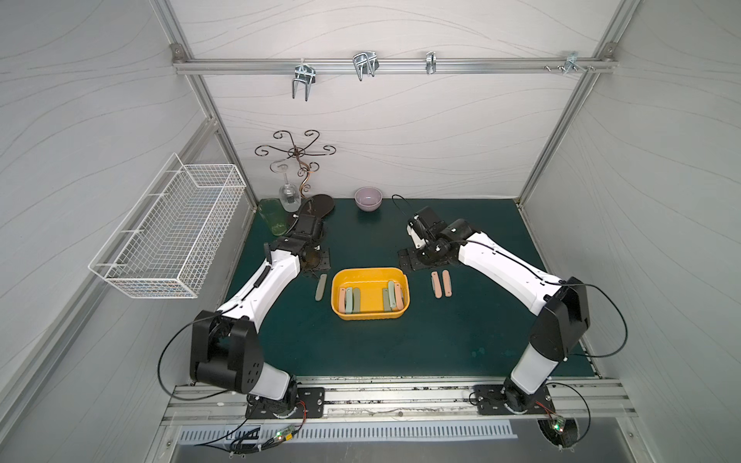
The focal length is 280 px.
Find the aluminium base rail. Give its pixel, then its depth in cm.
(443, 397), 76.8 cm
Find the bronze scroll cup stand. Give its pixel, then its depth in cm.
(315, 206), 119.4 cm
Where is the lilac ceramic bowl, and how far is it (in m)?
(367, 199), 1.207 m
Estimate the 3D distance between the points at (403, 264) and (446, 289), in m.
0.282
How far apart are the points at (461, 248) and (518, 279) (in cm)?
12.1
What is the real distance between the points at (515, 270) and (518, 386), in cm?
32.4
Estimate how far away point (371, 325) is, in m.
0.895
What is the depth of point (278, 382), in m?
0.612
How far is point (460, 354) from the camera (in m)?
0.836
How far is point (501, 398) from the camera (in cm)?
75.2
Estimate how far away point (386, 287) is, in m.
0.962
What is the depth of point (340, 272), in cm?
94.0
